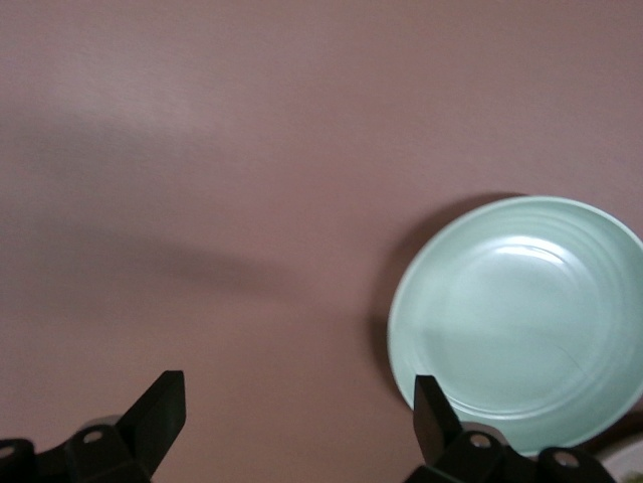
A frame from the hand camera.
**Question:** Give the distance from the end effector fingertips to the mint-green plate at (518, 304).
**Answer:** 0.206m

